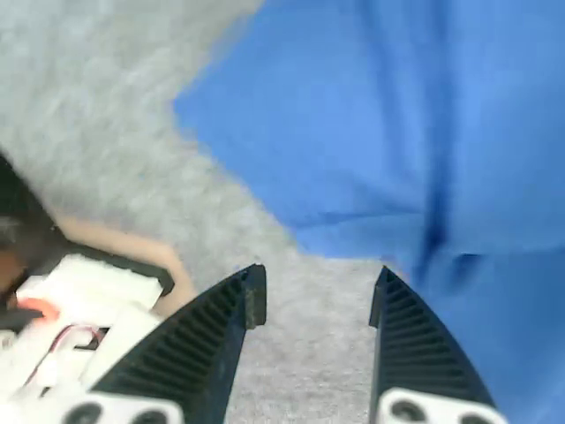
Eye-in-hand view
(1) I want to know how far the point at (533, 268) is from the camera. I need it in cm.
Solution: The camera sees the point at (533, 268) at a depth of 18.8 centimeters.
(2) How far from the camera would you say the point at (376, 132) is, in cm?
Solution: From where the picture was taken, the point at (376, 132) is about 16.4 centimeters away.
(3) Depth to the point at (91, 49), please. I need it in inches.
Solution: In this image, the depth of the point at (91, 49) is roughly 6.3 inches.
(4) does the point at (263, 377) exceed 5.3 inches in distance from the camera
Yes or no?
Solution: Yes
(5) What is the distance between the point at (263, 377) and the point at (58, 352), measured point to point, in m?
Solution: Taking depth into account, the point at (263, 377) and the point at (58, 352) are 0.128 meters apart.
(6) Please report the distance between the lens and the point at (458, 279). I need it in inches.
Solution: In camera coordinates, the point at (458, 279) has a depth of 7.9 inches.
